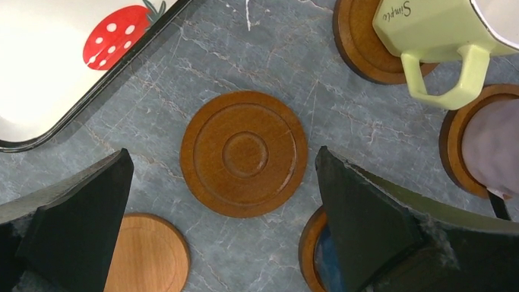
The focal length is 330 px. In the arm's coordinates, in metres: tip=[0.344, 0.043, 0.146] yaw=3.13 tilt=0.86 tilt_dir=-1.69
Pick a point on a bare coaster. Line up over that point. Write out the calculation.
Bare coaster: pixel (243, 153)
Spot straight below the gripper: (206, 134)
Error right in the picture ≈ 0.031 m
Error up in the picture ≈ -0.018 m
Picture right, in the arm's axes = (cos(yaw), sin(yaw)) = (cos(3.13), sin(3.13)) = (-1.000, 0.012)
Picture up, in the arm's axes = (-sin(yaw), cos(yaw)) = (-0.012, -1.000)
Move = error right * picture right + error up * picture up = 0.031 * (-1.000, 0.012) + (-0.018) * (-0.012, -1.000) = (-0.031, 0.018) m
Target = tip + move = (0.344, 0.043) + (-0.031, 0.018) = (0.313, 0.061) m
Distance to move = sqrt((-0.031)^2 + 0.018^2) = 0.036 m
Lined up to begin with (within 0.02 m)? 0.036 >= 0.02, so no
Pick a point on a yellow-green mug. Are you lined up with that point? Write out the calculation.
Yellow-green mug: pixel (431, 12)
Spot straight below the gripper: (206, 134)
Error right in the picture ≈ 0.134 m
Error up in the picture ≈ 0.081 m
Picture right, in the arm's axes = (cos(yaw), sin(yaw)) = (cos(3.13), sin(3.13)) = (-1.000, 0.012)
Picture up, in the arm's axes = (-sin(yaw), cos(yaw)) = (-0.012, -1.000)
Move = error right * picture right + error up * picture up = 0.134 * (-1.000, 0.012) + 0.081 * (-0.012, -1.000) = (-0.135, -0.079) m
Target = tip + move = (0.344, 0.043) + (-0.135, -0.079) = (0.209, -0.036) m
Distance to move = sqrt((-0.135)^2 + (-0.079)^2) = 0.156 m
Lined up (within 0.02 m)? 0.156 >= 0.02, so no
